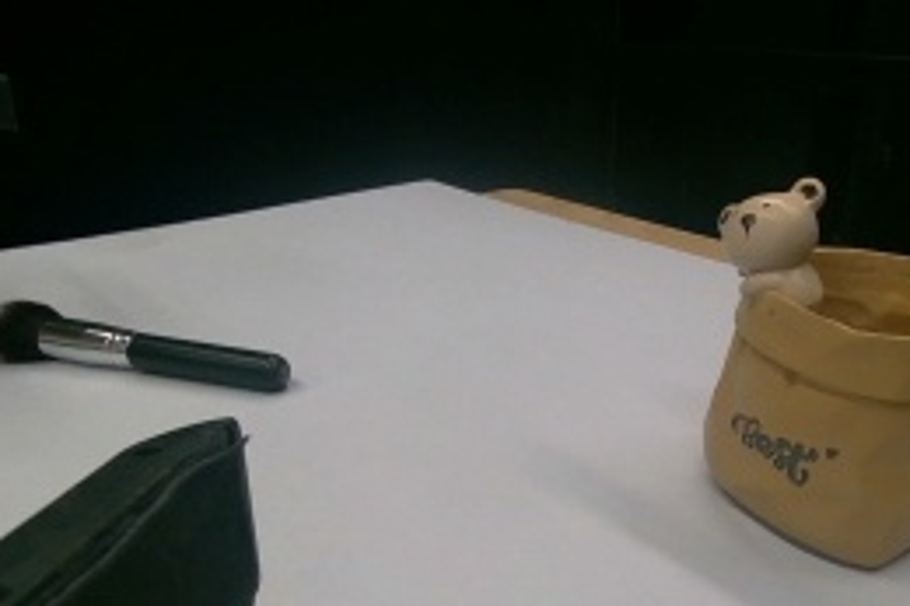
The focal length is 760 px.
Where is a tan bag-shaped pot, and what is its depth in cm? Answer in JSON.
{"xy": [859, 383], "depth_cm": 20.4}
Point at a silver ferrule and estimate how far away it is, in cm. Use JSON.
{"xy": [75, 341], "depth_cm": 35.5}
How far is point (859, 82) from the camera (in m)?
1.150
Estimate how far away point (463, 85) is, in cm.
130.1
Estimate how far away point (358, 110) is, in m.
1.126
